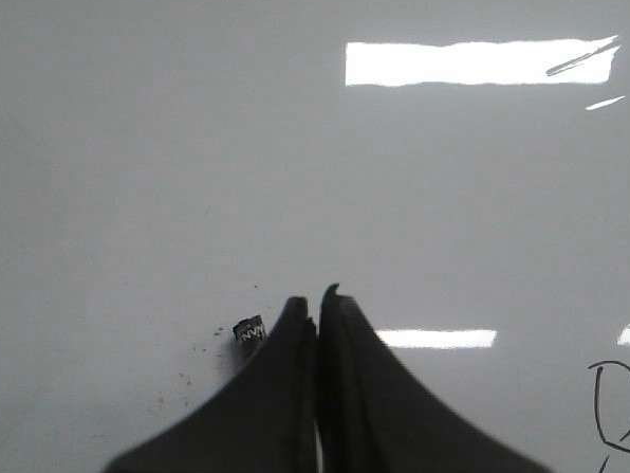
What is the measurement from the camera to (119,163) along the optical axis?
16.05 inches

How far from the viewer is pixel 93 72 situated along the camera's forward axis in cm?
42.3

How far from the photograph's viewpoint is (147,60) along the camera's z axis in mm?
428

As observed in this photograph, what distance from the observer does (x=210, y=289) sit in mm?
389

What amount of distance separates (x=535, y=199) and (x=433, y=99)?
11.7cm

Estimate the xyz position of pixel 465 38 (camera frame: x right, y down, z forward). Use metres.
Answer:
(0.131, -0.172, 0.445)

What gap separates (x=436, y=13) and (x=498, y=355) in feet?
0.955

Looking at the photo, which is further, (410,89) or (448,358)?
(410,89)

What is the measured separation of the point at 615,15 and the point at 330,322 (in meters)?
0.487

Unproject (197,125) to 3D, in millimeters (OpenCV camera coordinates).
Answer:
(-95, -90, 417)

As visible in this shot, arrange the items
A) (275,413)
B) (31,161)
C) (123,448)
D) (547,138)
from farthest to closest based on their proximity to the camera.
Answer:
1. (547,138)
2. (31,161)
3. (123,448)
4. (275,413)

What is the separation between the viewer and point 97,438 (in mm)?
361

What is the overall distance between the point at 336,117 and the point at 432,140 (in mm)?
82

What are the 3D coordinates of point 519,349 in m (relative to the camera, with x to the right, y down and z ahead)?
(0.153, 0.084, 0.391)

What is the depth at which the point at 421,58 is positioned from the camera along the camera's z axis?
0.440m

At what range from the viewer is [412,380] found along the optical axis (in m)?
0.087

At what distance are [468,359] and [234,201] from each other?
0.699 ft

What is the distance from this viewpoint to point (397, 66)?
0.437 m

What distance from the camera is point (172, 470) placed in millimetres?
56

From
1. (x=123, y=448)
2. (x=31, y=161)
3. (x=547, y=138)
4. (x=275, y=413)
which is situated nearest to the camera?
(x=275, y=413)

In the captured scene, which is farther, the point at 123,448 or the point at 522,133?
the point at 522,133

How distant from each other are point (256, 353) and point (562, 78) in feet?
1.453

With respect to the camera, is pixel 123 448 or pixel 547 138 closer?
pixel 123 448
